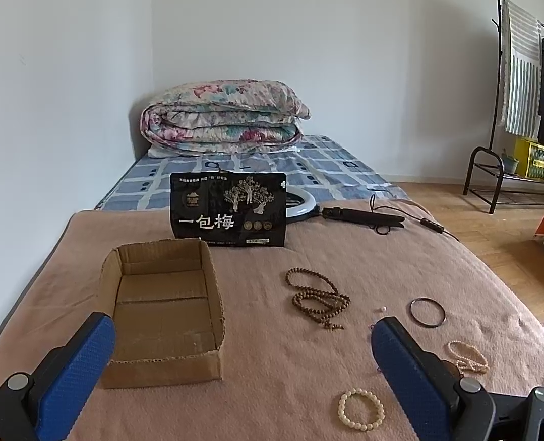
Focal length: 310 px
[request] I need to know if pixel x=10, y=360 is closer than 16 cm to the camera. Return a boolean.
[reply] false
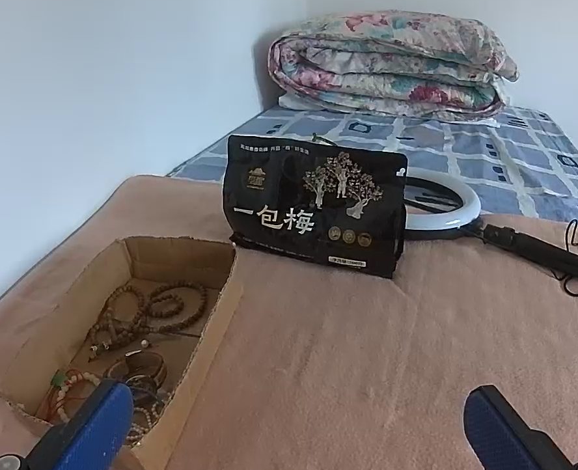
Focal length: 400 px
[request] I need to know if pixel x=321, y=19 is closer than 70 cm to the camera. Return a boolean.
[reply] false
